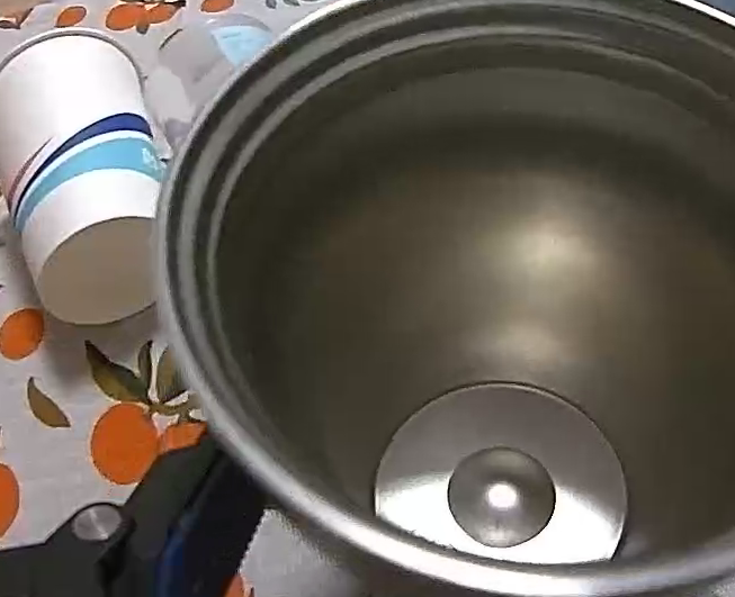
camera depth of the spot at pixel (330, 107) (centimetres) = 9.8
the spot at pixel (581, 97) camera distance (centimetres) = 10.3
point-to-point distance the spot at pixel (530, 379)–the spot at pixel (619, 482) (centimetres) = 2.7
line length the spot at pixel (330, 107) to the spot at pixel (252, 61) (centimetres) = 1.5
